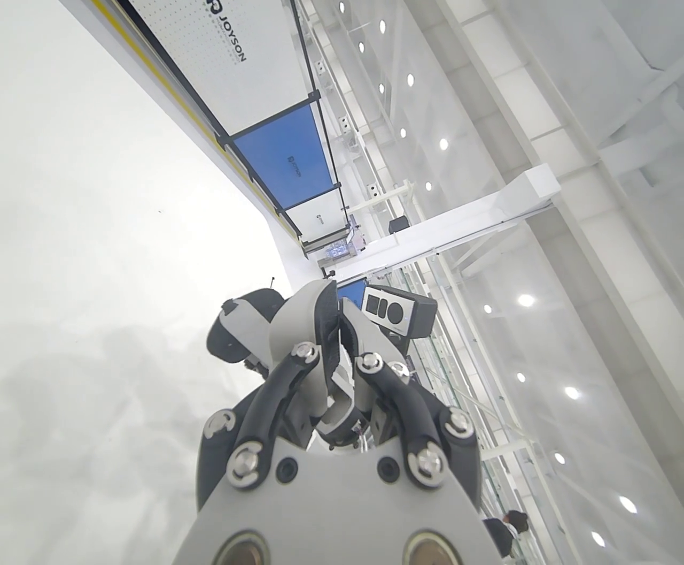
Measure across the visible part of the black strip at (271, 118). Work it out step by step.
Real span ≈ 70.1 cm
Opposite edges: (234, 139), (319, 93)
Span in the image = √((319 − 234)² + (139 − 93)²) = 97 px
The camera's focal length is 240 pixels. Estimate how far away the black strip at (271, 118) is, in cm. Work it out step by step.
Distance from the camera = focal length × real span / span in the image = 240 × 70.1 / 97 = 173.4 cm
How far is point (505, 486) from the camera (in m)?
4.367
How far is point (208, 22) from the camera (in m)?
1.233
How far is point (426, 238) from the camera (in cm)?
311.9
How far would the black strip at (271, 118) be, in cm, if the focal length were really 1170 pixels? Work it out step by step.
Distance from the camera = focal length × real span / span in the image = 1170 × 70.1 / 97 = 845.5 cm
